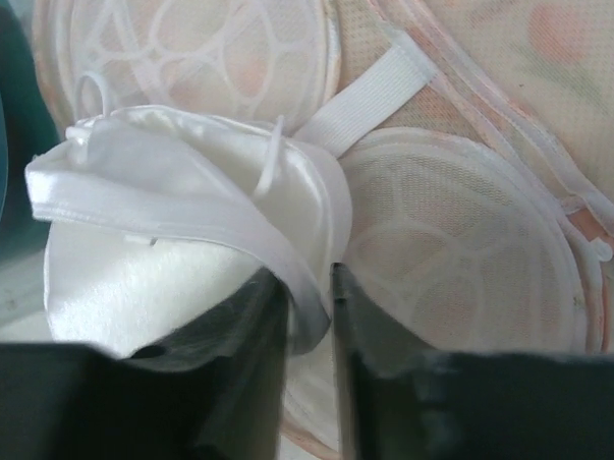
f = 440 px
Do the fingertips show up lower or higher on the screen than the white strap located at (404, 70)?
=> lower
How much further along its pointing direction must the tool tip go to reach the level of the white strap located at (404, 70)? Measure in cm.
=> 9.1 centimeters
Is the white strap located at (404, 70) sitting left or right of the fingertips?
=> right
